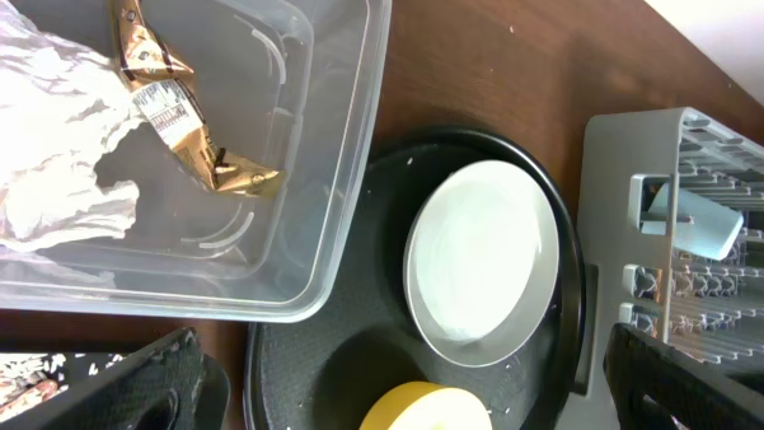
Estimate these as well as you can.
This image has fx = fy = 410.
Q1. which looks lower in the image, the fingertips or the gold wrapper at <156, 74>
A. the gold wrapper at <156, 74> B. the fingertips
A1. B

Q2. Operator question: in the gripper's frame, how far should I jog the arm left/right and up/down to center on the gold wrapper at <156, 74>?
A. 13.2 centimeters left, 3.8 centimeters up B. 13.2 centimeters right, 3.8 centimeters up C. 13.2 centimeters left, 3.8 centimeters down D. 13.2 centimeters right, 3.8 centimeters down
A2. A

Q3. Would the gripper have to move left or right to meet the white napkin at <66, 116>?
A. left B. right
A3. A

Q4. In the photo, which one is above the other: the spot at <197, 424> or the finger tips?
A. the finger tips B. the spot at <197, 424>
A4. A

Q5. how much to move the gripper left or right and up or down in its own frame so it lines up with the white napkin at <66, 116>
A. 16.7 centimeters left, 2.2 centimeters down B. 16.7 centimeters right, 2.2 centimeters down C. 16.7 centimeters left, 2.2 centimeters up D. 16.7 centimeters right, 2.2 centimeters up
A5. C

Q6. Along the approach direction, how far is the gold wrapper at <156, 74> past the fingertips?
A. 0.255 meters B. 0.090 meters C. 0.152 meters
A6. C

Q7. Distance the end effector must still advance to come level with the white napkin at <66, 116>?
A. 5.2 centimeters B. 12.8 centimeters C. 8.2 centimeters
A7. B

